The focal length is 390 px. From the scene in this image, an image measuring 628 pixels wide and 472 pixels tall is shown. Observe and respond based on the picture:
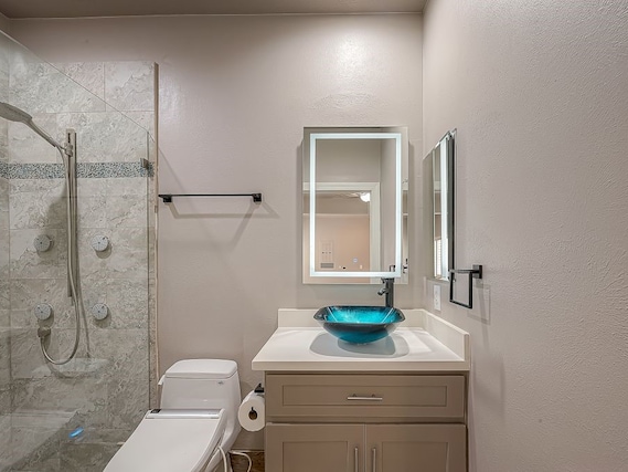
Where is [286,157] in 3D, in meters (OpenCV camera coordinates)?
(-0.15, -0.43, 2.12)

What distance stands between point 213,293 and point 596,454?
1764 mm

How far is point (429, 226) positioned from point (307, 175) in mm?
695

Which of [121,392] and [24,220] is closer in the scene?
[24,220]

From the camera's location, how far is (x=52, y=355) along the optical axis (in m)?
1.65

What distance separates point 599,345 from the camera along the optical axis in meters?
0.74

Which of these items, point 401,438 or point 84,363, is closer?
point 401,438

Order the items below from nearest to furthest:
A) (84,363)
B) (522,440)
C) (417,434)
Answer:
(522,440) < (417,434) < (84,363)

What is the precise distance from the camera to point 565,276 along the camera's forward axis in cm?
85

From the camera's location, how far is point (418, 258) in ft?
6.94

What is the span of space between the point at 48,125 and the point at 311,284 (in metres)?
1.40

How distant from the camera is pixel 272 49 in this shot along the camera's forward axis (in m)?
2.14

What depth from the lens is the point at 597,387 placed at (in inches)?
29.3

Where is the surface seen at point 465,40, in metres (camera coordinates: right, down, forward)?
(0.57, -0.74, 1.46)

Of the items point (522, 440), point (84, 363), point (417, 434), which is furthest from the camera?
point (84, 363)

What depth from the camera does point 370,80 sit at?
2.11m

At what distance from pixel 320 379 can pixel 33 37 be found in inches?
94.8

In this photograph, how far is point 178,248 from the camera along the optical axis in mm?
2144

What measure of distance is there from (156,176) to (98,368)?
1026 millimetres

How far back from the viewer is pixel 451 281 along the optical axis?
154 cm

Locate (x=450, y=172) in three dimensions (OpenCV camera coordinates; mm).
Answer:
(571, -262, 1604)

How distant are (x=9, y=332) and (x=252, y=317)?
1032mm

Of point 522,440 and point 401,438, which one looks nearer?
point 522,440
